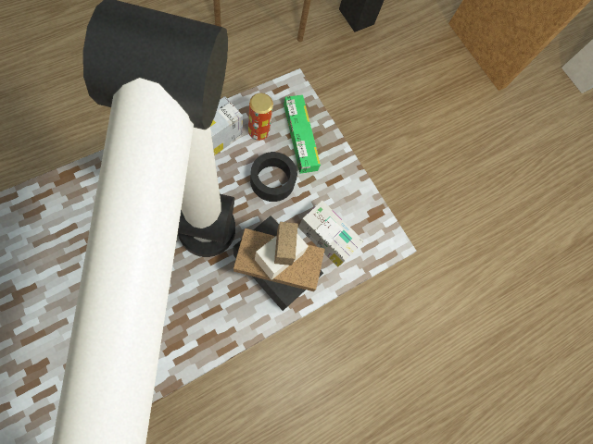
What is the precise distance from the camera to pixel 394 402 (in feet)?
5.42

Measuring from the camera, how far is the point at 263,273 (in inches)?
35.24

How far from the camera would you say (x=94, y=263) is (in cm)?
37.6

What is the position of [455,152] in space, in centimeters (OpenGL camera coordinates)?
(71.6, 31.5, -200.9)

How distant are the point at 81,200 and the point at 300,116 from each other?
0.55 meters

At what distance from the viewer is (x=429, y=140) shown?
2.01m

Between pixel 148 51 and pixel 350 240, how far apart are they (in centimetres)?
67.9

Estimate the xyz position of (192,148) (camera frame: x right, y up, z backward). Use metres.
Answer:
(-0.126, 0.089, -0.538)

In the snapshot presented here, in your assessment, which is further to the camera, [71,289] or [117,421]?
[71,289]

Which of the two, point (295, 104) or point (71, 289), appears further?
point (295, 104)

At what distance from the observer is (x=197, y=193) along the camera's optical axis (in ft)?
2.26

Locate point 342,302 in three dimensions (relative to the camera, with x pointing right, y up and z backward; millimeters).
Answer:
(179, -316, -1739)

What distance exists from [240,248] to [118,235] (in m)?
0.53

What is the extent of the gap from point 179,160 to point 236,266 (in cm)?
50.6

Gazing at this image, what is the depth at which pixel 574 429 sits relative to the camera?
170.4 cm

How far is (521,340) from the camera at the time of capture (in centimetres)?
178.4

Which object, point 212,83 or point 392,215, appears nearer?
point 212,83

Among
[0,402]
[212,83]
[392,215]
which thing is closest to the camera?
[212,83]

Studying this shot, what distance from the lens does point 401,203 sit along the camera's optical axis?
1.90 m

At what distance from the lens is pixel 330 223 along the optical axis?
99.5 centimetres

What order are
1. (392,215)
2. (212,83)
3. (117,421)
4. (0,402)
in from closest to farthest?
(117,421), (212,83), (0,402), (392,215)

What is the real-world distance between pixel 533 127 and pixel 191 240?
5.977ft

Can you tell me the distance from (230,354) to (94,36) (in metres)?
0.72
